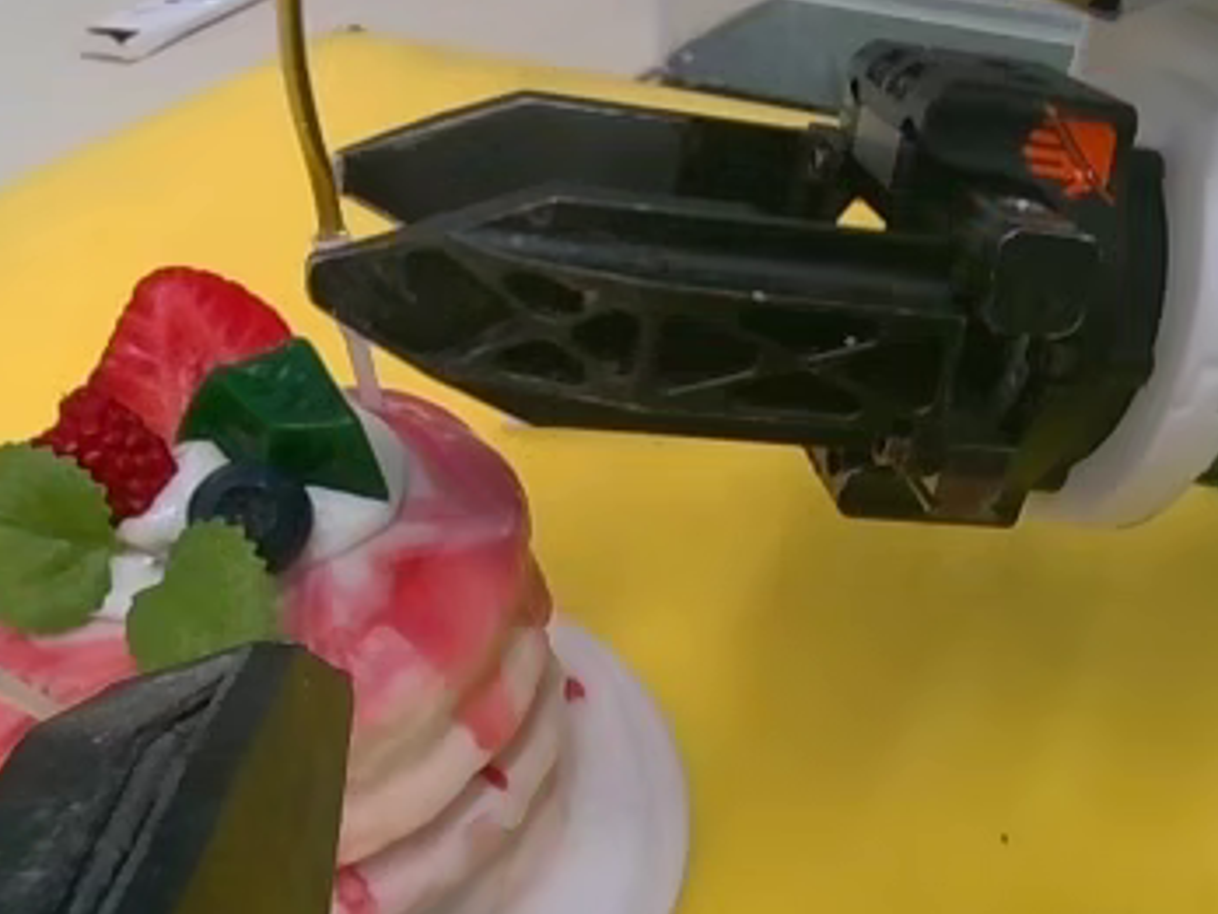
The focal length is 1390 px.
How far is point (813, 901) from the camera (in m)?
0.224
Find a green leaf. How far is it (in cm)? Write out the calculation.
Location: (33, 527)
Opposite edges: (33, 446), (33, 632)
Size in pixels = 632 - 446 = 186 px
Physical size ≈ 2.3 cm
Depth = focal length × physical size / size in pixels = 1390 × 2.3 / 186 = 17.2 cm
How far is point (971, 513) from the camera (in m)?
0.198
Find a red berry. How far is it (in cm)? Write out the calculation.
Location: (96, 432)
Opposite edges: (63, 403), (155, 495)
Size in pixels = √((155 - 63)² + (495 - 403)²) = 130 px
Physical size ≈ 1.7 cm
Depth = focal length × physical size / size in pixels = 1390 × 1.7 / 130 = 18.2 cm
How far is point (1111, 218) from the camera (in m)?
0.173
